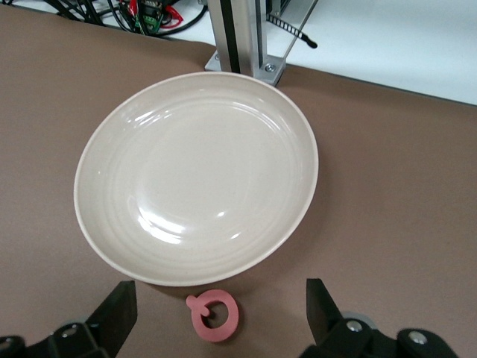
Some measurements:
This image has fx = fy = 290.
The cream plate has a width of 19 cm.
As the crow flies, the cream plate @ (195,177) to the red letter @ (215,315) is 11 cm.
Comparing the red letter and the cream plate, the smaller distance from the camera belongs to the red letter.
